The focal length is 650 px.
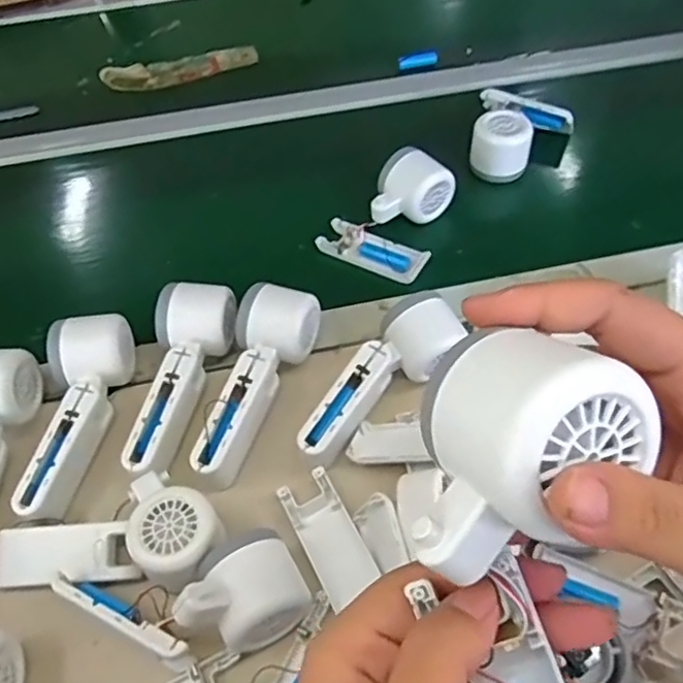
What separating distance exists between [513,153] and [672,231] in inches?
9.90

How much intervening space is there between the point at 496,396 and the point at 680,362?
0.064 m

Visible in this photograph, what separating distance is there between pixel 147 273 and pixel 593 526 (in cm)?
121.2

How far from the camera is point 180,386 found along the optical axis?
493mm

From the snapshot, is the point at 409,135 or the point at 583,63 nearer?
the point at 583,63

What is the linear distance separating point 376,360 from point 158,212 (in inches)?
33.82

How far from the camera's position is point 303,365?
0.541 metres

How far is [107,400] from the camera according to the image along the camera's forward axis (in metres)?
0.517

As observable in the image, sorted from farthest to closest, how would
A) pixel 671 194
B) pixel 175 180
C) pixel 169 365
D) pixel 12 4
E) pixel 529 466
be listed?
pixel 175 180 > pixel 12 4 > pixel 671 194 > pixel 169 365 > pixel 529 466

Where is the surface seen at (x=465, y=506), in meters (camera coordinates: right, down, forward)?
(0.038, 0.051, 0.200)

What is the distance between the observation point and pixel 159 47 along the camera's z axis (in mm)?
918

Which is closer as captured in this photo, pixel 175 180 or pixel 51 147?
pixel 51 147

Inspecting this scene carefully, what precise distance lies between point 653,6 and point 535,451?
3.573ft

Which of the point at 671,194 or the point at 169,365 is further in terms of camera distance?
the point at 671,194

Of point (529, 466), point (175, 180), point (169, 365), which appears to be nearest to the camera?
point (529, 466)

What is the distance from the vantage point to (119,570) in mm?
437

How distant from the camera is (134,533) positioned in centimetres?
41.8

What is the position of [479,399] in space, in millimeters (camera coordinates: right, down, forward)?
(42, 18, 198)

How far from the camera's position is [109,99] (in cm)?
82.5

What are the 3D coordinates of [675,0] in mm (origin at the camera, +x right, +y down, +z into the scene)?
(510, -521, 989)

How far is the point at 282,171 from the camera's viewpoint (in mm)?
1128

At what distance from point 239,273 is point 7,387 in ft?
2.549

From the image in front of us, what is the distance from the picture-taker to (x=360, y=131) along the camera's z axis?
1.013 metres
